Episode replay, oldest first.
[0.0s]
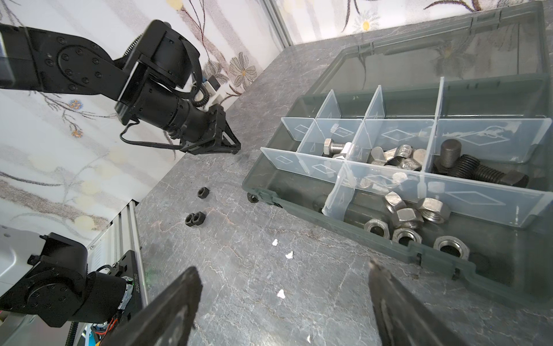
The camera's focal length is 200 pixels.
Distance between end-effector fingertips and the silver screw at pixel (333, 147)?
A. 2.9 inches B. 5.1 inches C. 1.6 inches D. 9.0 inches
D
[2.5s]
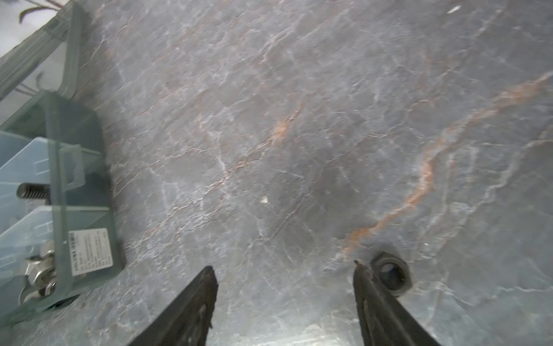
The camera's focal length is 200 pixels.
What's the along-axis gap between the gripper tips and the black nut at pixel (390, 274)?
0.7 inches
